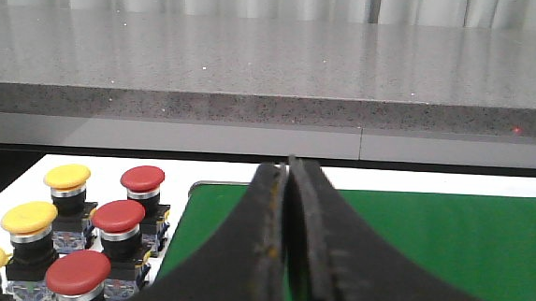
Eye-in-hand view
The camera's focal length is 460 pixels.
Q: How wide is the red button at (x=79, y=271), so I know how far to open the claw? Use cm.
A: 3.7 cm
